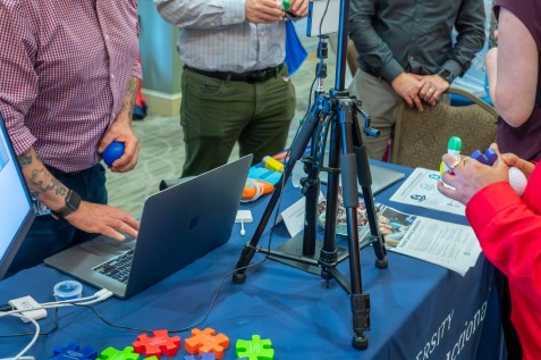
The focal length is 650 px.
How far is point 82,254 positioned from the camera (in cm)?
136

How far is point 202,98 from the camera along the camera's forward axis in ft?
7.80

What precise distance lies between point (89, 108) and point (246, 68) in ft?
2.97

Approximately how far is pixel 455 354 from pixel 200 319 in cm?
71

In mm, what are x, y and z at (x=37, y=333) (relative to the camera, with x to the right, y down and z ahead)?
(-372, 243, 1064)

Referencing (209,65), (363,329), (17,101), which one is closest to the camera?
(363,329)

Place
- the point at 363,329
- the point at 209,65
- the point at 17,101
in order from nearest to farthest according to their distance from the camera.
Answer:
the point at 363,329 < the point at 17,101 < the point at 209,65

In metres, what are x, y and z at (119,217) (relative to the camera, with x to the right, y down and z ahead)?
(-0.32, 0.08, 1.38)

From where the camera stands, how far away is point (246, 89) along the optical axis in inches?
93.4

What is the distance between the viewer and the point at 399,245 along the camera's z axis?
1.46m

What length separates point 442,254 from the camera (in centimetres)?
143

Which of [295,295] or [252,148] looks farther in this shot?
[252,148]

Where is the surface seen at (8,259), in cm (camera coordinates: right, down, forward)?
(-40, 12, 100)

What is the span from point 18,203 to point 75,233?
51cm

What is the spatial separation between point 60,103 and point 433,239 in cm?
91

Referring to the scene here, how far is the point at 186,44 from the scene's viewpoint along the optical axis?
2364 millimetres

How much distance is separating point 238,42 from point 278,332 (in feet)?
4.59

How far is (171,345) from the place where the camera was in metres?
1.06

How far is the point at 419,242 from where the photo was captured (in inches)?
58.3

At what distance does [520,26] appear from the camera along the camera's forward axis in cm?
149

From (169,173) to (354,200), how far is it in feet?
8.89

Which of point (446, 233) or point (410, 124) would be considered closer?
point (446, 233)

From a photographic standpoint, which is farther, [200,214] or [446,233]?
[446,233]
